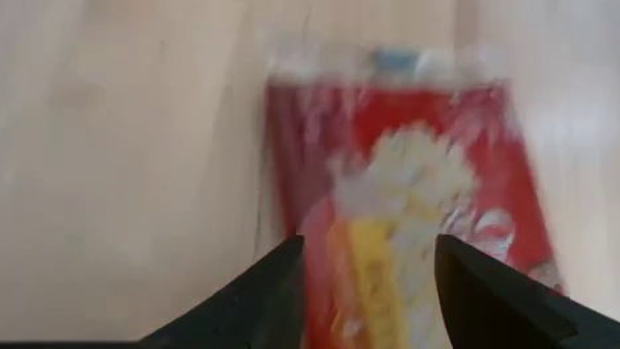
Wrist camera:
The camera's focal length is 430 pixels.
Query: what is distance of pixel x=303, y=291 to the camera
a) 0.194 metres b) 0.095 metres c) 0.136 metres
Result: b
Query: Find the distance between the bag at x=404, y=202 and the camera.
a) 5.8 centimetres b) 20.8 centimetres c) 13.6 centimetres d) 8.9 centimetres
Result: c
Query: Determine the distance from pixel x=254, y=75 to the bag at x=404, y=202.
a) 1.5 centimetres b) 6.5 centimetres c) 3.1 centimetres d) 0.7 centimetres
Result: b
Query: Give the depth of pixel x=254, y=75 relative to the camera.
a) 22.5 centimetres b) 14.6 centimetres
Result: b
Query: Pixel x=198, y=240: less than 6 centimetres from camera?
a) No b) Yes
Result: a
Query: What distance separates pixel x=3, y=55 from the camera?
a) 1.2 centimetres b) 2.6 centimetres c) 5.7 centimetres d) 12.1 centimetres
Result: d
